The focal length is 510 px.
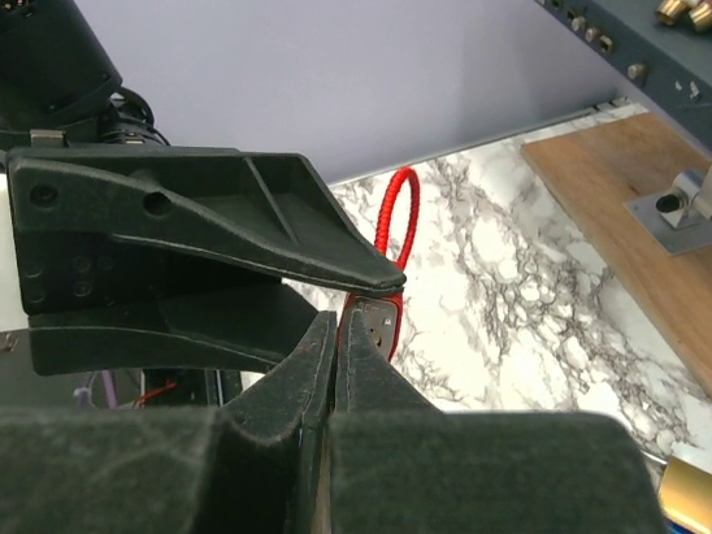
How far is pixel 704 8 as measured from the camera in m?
0.357

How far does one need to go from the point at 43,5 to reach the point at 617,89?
0.913 metres

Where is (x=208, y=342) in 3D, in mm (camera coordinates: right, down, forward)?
(-52, 26, 180)

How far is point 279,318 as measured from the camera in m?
0.200

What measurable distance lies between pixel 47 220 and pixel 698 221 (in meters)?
0.694

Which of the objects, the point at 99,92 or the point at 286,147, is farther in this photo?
the point at 286,147

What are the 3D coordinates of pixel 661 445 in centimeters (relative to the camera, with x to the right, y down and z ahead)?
(29.3, 17.1, 48.3)

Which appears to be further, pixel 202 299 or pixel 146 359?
pixel 202 299

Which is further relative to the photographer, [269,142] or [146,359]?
[269,142]

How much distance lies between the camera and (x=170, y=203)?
16.1 cm

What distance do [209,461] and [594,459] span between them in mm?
25

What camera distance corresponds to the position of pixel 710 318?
54.8 cm

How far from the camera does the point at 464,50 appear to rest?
0.747m

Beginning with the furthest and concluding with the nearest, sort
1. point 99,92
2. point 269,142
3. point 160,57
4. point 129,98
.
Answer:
point 269,142 → point 160,57 → point 129,98 → point 99,92

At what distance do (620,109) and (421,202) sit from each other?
0.386 metres

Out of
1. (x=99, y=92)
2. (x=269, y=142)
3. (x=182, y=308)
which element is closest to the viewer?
(x=182, y=308)

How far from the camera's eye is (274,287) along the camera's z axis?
0.223m

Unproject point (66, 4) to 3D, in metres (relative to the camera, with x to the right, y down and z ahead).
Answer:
(-0.124, -0.113, 0.216)

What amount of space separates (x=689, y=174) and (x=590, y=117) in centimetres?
27.3

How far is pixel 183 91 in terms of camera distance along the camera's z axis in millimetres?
681

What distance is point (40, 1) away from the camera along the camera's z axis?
20.6cm

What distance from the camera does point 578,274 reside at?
2.049ft

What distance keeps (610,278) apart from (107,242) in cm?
58.9
